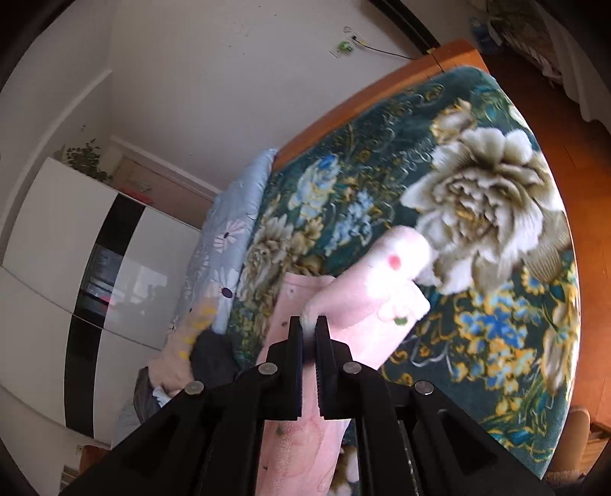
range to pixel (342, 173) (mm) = 479
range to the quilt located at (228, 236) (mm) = 794
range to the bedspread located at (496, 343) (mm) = 163
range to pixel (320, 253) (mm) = 444
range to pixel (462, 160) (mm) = 254
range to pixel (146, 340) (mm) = 1434
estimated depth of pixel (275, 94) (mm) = 1544
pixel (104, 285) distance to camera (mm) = 1279
